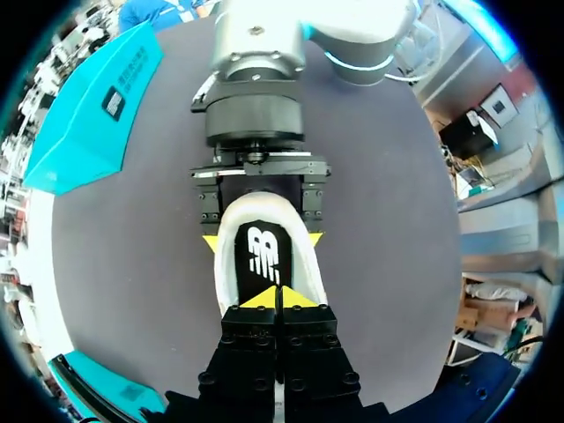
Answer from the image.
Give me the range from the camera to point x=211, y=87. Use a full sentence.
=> Point x=211, y=87 appears at a camera distance of 15.8 centimeters.
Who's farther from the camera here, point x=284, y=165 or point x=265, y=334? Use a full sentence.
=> Of point x=284, y=165 and point x=265, y=334, the one sitting further away is point x=284, y=165.
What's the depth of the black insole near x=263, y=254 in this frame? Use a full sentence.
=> The depth of the black insole near x=263, y=254 is 18.5 centimeters.
